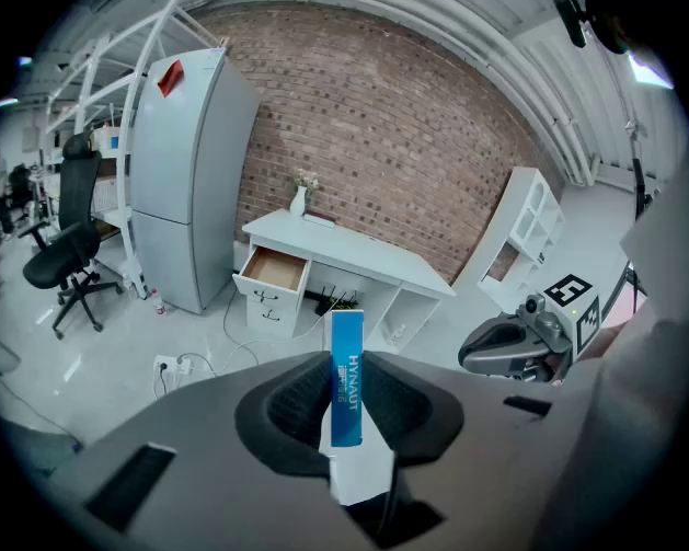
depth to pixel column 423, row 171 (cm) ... 116.2
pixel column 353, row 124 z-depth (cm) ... 97.4
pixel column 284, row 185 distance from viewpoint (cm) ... 118.1
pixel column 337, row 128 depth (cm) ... 98.8
